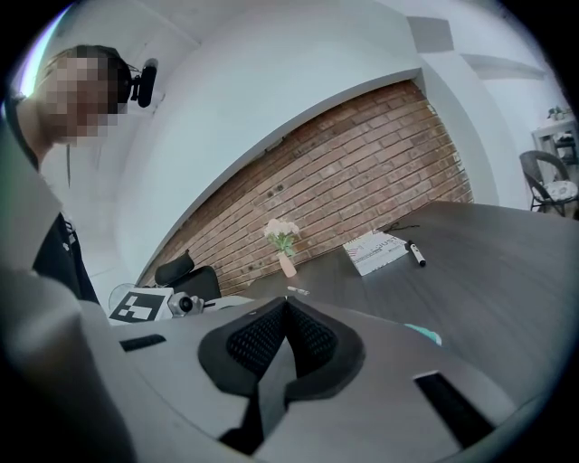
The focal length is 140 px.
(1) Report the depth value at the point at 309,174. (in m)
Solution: The point at 309,174 sits about 0.696 meters away.
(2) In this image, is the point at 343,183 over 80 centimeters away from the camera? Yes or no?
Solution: no
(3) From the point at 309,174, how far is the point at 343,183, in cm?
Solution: About 18.2 centimeters.
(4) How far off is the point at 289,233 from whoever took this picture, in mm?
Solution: Its depth is about 645 millimeters.
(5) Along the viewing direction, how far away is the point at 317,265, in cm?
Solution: The camera is 64.3 centimeters from the point at 317,265.
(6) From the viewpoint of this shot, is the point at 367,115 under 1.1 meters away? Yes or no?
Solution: yes
